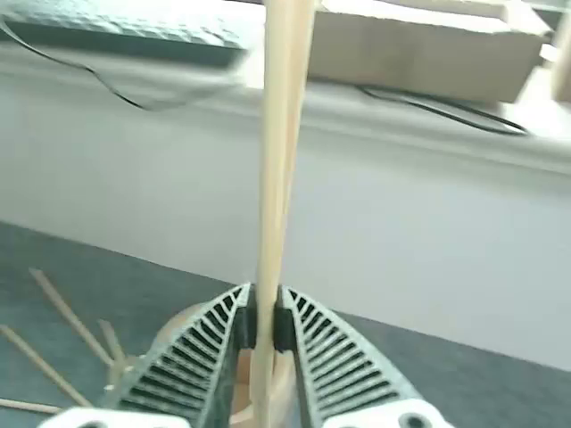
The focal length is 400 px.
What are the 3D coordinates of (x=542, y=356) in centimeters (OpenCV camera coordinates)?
(26.6, 15.3, 43.6)

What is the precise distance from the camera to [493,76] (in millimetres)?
288

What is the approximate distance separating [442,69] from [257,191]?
0.684ft

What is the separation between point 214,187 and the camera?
432 millimetres

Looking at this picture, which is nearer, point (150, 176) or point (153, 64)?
point (153, 64)

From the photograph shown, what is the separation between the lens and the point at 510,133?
291 mm

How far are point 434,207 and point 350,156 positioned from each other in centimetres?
9.1

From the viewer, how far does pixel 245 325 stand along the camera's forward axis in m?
0.112

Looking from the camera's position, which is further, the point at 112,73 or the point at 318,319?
the point at 112,73

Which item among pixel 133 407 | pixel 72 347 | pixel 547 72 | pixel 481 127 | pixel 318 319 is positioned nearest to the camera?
pixel 133 407

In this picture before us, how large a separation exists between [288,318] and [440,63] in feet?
0.829

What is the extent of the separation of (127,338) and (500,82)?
434 millimetres

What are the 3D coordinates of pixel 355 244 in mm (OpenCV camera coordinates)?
(63, 32, 424)

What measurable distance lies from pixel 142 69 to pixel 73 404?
0.318 meters

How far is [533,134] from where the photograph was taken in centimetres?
29.3

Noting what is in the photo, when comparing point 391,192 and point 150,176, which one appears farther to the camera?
point 150,176

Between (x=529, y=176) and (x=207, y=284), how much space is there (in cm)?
37.5

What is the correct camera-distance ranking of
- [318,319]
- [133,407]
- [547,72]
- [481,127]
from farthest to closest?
[547,72], [481,127], [318,319], [133,407]

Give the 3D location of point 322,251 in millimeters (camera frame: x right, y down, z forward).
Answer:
(30, 41, 443)

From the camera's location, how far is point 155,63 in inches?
13.51

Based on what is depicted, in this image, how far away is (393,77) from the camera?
0.310 m

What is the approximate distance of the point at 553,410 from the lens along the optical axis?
0.402m

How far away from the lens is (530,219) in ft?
1.142
